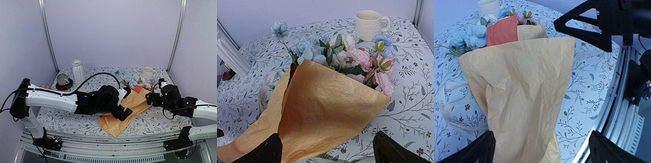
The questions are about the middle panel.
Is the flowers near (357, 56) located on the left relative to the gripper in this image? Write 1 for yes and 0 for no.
0
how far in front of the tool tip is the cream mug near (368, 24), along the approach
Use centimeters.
Around 30.3 cm.
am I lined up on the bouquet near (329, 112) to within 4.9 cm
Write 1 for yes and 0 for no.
0
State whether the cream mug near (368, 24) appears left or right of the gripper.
Right.
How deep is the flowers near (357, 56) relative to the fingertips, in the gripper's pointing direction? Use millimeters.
Around 189 mm.
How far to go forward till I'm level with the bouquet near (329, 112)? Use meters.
Around 0.112 m.
